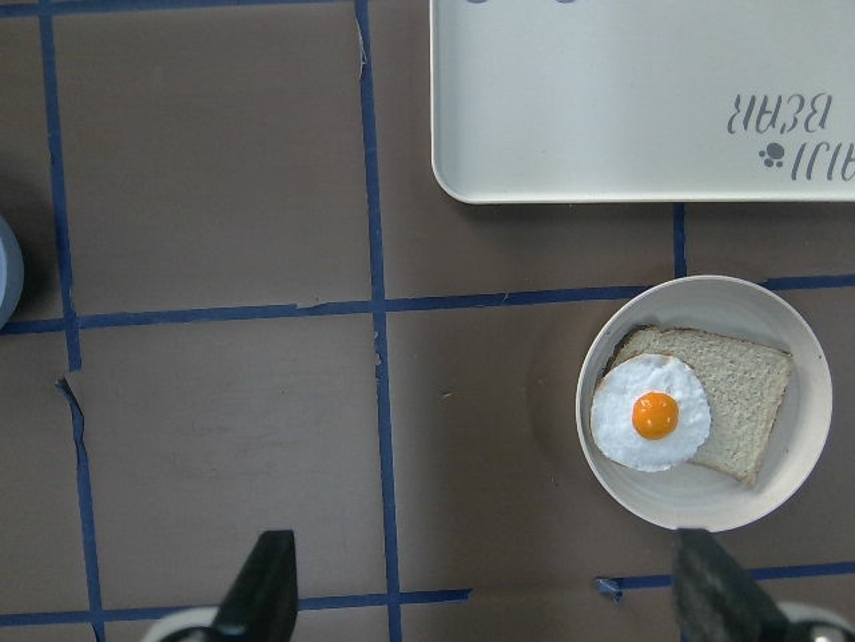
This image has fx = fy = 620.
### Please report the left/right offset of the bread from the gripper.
23.0cm to the right.

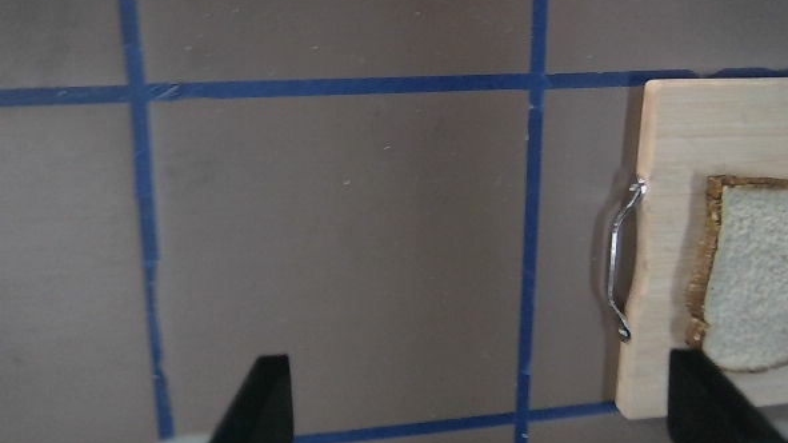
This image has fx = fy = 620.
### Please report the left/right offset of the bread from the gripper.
22.2cm to the right.

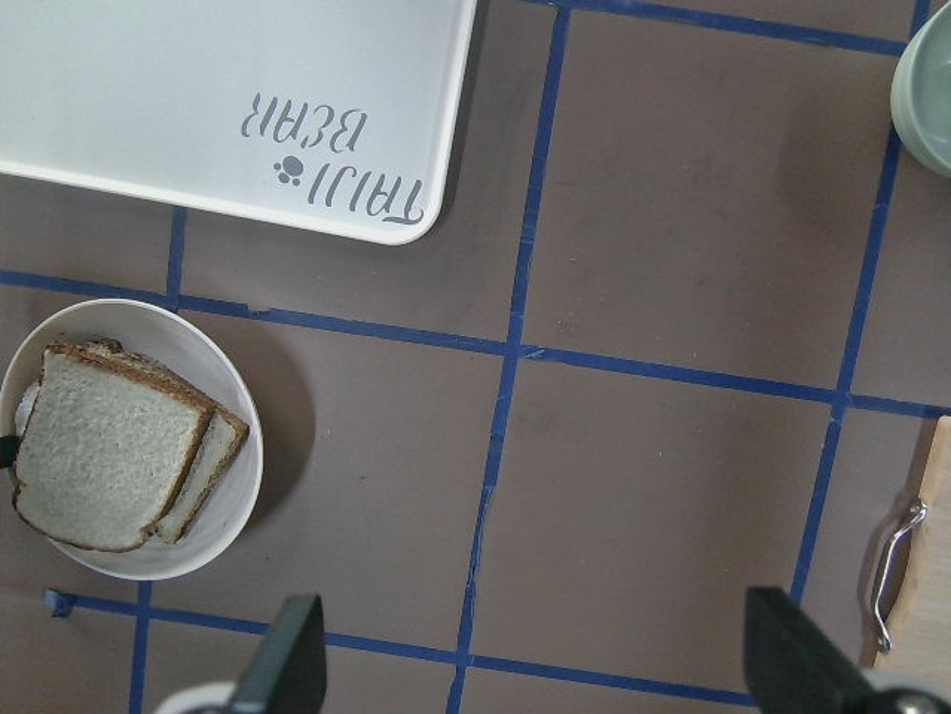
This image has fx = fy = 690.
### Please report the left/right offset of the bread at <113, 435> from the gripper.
26.2cm to the left.

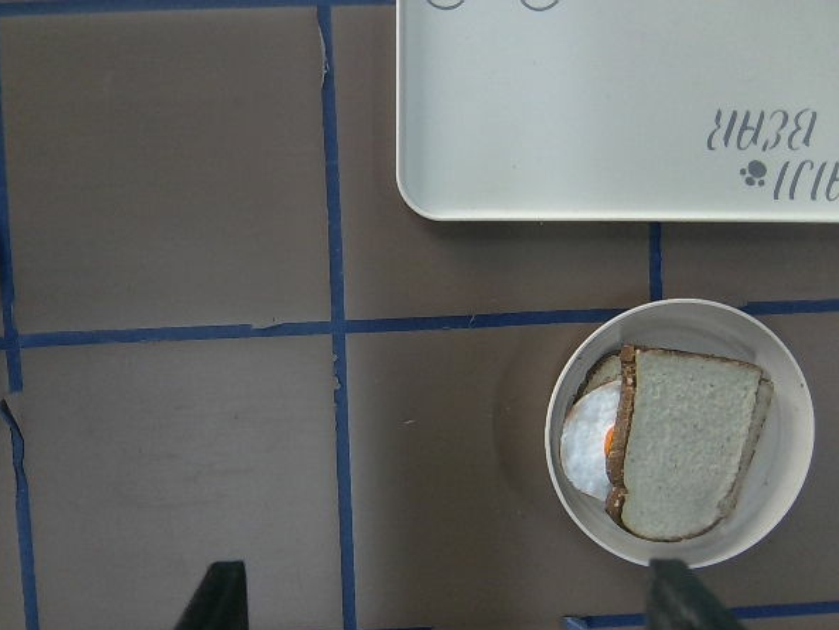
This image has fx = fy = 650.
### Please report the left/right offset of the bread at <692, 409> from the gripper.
20.4cm to the right.

